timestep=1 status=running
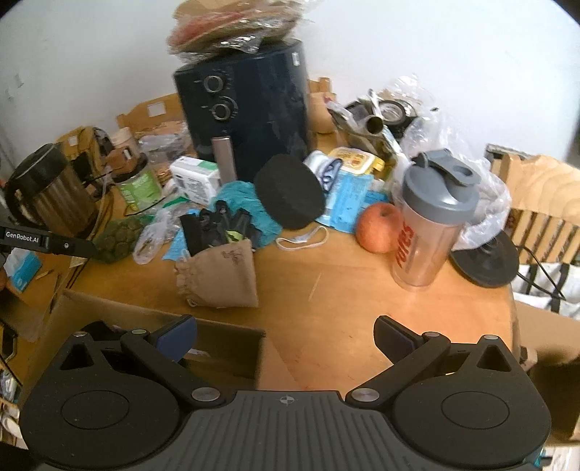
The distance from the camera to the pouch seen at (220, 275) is 381 mm.
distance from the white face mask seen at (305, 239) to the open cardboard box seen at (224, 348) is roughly 273 mm
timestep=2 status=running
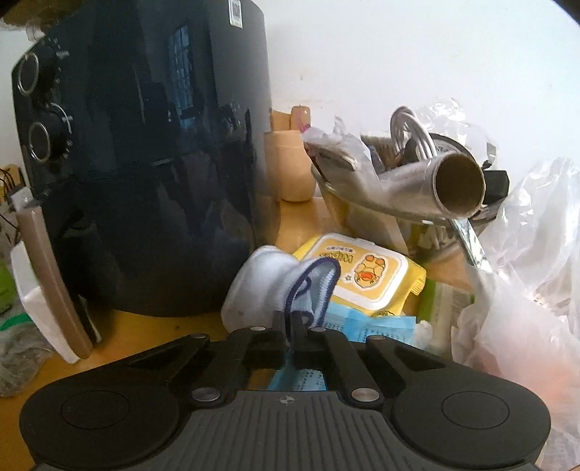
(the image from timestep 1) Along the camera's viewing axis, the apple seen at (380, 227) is 384 mm out.
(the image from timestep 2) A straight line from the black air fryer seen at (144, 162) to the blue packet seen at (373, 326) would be 187 mm long.
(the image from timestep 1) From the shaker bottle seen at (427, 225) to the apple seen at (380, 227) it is 122 mm.
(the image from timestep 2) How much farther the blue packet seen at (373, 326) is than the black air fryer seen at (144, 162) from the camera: 30 mm.
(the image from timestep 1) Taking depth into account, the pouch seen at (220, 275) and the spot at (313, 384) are 197 mm apart.
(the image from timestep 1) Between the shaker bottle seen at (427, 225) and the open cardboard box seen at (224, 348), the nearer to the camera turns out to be the open cardboard box.
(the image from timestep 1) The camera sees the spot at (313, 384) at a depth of 307 mm.
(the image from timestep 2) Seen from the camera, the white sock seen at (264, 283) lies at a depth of 190 mm.
